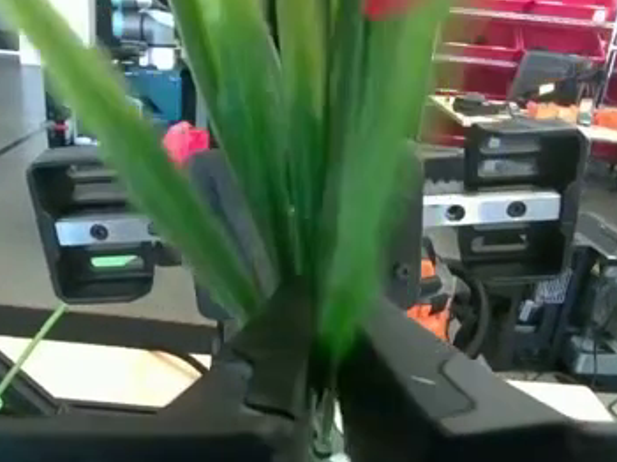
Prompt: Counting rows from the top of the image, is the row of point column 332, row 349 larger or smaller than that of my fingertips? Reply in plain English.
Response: The row number is larger for point column 332, row 349.

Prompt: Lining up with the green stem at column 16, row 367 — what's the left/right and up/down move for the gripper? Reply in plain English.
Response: You'd go 21 cm to the left and 22 cm down.

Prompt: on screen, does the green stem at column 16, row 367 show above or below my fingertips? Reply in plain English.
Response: In the photo, the green stem at column 16, row 367 is below the fingertips.

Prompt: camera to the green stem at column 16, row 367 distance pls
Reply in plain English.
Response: 44 cm.

